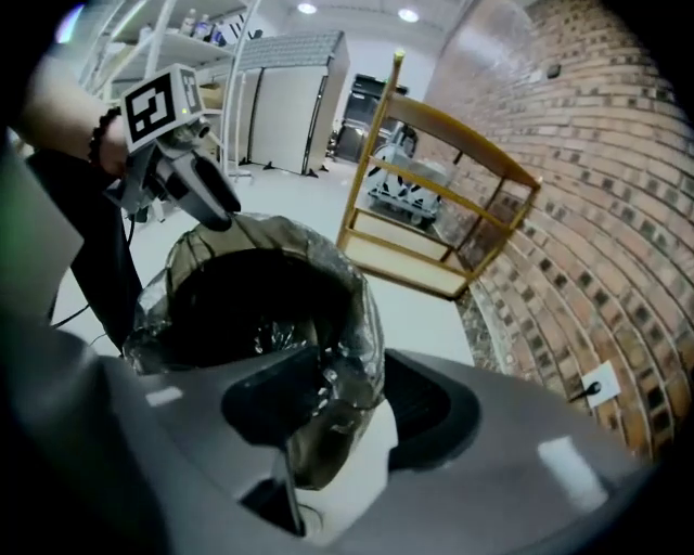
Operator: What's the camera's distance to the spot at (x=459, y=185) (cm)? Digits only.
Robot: 105.2
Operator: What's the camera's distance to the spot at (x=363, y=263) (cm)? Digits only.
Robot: 70.4
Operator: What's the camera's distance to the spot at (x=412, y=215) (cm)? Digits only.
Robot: 154.3
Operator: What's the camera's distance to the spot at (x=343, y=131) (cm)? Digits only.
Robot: 351.8
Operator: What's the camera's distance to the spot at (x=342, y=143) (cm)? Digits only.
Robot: 369.7
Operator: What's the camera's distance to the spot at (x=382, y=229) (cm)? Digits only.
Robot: 88.4
